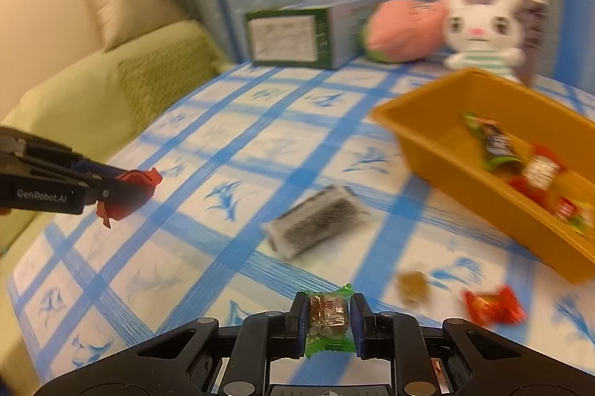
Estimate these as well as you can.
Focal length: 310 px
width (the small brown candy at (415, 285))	25 mm
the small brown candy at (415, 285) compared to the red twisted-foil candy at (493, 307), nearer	The red twisted-foil candy
